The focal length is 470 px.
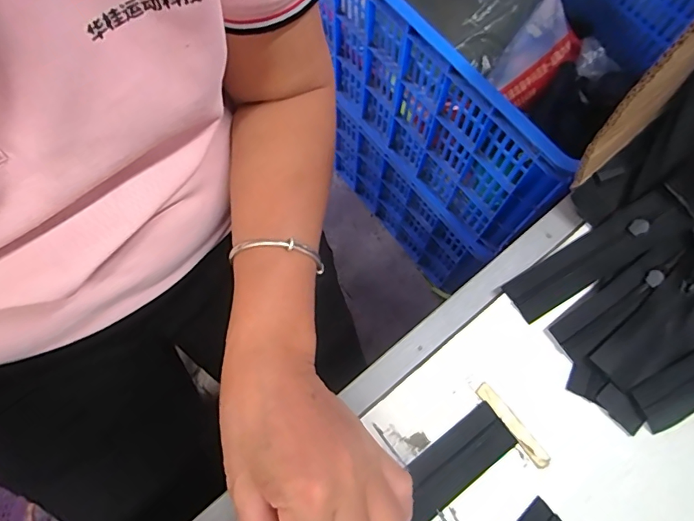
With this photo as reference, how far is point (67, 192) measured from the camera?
0.811ft

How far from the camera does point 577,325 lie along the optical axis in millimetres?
308

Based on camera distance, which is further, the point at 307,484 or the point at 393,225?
the point at 393,225

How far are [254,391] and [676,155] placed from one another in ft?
1.131

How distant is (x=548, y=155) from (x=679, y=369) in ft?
0.996

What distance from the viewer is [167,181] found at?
0.989 feet

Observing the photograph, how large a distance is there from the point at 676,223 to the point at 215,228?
0.332 m

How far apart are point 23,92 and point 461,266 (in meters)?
0.819

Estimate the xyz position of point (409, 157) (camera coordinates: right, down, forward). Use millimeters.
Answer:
(114, -187, 841)

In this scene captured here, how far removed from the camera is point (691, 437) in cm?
28.8

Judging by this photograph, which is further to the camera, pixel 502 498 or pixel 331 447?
pixel 502 498

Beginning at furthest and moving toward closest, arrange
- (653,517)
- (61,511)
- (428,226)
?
(428,226), (61,511), (653,517)

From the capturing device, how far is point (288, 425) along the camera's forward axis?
0.236 meters

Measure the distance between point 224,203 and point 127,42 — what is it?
0.154 meters

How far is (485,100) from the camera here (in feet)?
1.850

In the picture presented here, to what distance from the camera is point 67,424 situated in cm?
43.8

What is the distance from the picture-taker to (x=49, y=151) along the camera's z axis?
0.737 feet

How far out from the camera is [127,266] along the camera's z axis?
0.326 meters

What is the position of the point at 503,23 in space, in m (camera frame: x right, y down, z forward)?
(0.247, -0.372, 0.726)

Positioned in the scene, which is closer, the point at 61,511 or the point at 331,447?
the point at 331,447

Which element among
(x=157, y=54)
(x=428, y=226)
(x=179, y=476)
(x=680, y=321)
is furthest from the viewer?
(x=428, y=226)

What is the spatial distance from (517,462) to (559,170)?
368mm

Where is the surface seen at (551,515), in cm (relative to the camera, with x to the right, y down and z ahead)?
(12.1, 15.0, 27.2)
